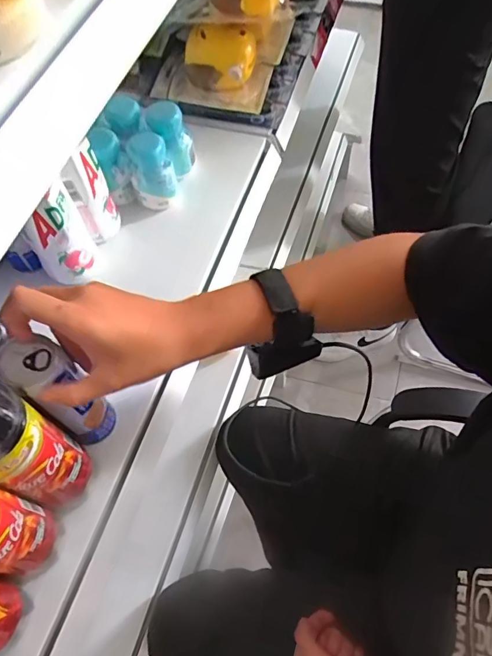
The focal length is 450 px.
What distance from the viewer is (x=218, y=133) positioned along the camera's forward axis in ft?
2.355

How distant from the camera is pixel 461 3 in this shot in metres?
0.733

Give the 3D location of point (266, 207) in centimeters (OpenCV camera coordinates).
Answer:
(5.4, -26.9, 115.1)

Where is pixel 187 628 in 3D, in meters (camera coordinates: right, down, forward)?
(-0.081, 0.413, 0.555)

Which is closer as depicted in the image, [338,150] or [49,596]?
[49,596]

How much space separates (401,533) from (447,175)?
0.726 m

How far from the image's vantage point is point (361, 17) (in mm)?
2391

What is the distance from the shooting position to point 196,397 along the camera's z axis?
763 mm

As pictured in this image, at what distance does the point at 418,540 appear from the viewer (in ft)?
1.643

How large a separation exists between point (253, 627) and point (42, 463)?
39.6cm

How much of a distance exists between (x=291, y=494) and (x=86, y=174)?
465 millimetres

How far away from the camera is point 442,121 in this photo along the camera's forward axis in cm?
86.6

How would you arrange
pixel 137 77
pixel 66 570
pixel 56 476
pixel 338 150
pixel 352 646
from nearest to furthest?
pixel 56 476, pixel 66 570, pixel 352 646, pixel 137 77, pixel 338 150

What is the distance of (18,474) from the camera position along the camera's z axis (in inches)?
13.17

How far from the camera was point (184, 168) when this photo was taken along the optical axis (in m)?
0.656

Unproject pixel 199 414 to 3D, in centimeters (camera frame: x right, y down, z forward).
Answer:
(-7.7, 15.6, 76.3)

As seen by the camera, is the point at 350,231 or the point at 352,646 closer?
the point at 352,646

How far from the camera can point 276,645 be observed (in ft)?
1.723

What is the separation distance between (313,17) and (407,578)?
88.3 cm

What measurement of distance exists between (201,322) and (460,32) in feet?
2.276

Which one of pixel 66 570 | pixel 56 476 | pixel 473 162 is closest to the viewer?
pixel 56 476

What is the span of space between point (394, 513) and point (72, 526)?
375mm

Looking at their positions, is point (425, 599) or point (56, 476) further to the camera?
point (425, 599)
